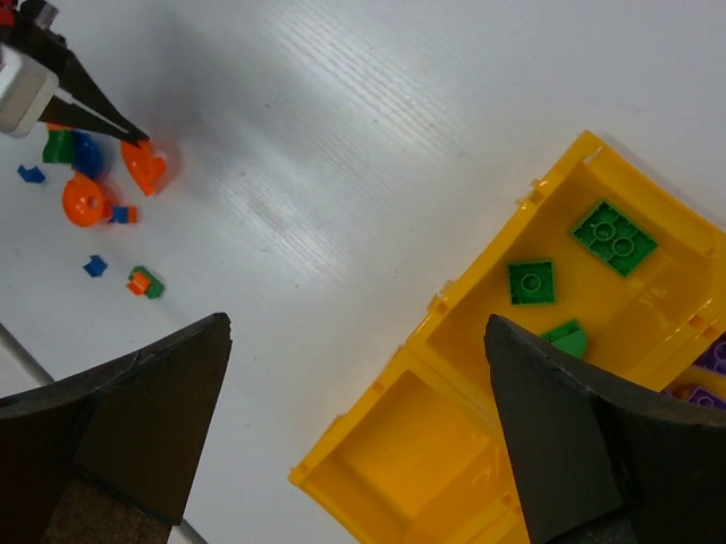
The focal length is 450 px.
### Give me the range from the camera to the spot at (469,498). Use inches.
12.8 inches.

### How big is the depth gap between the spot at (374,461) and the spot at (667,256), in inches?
3.5 inches.

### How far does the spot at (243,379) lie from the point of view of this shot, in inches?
16.4 inches.

